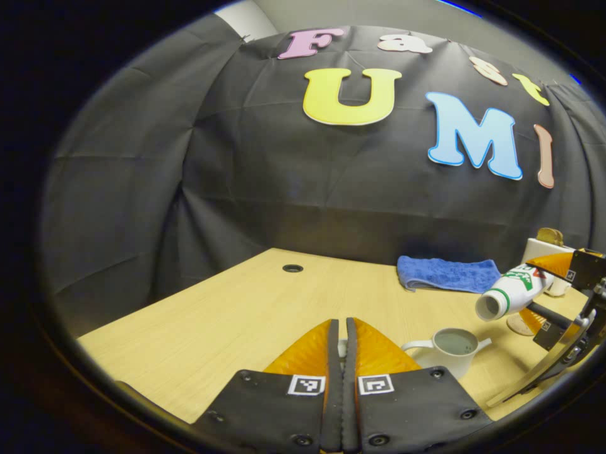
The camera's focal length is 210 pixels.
So how far is the point at 269,113 from the point at 410,309?
A. 79.6 centimeters
B. 38.2 centimeters
Answer: A.
What's the depth of the point at 212,342 in this frame?
A. 21.5 centimeters
B. 47.3 centimeters
C. 103.8 centimeters
D. 228.0 centimeters
Answer: A.
Need depth of the point at 391,127 from the camera.
A. 104.4 centimeters
B. 51.7 centimeters
C. 25.6 centimeters
Answer: B.
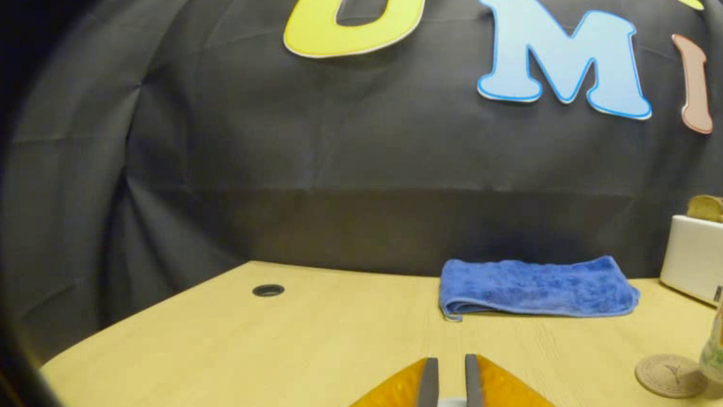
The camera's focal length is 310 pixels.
So how far is the point at 445,368 from the point at 394,88?
A. 101.8 centimeters
B. 27.8 centimeters
C. 14.5 centimeters
D. 53.2 centimeters
Answer: D.
What's the depth of the point at 488,315 in this frame?
A. 17.9 centimeters
B. 37.8 centimeters
Answer: B.
Need depth of the point at 228,196 from the camera.
A. 32.7 centimeters
B. 65.6 centimeters
C. 16.3 centimeters
D. 131.7 centimeters
Answer: B.
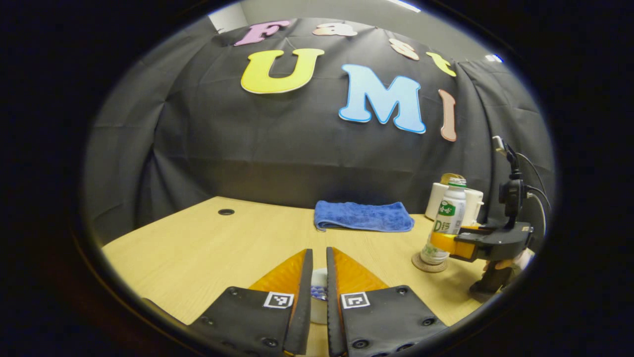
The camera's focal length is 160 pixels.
So how far is the point at 387,219 from the point at 266,208?
A. 42.9 centimeters
B. 27.1 centimeters
Answer: A.
What's the depth of the point at 293,70 in this frame?
A. 11.9 centimeters
B. 50.6 centimeters
C. 24.6 centimeters
Answer: B.
Need depth of the point at 293,270 from the camera.
A. 14.7 centimeters
B. 9.9 centimeters
C. 21.9 centimeters
Answer: B.
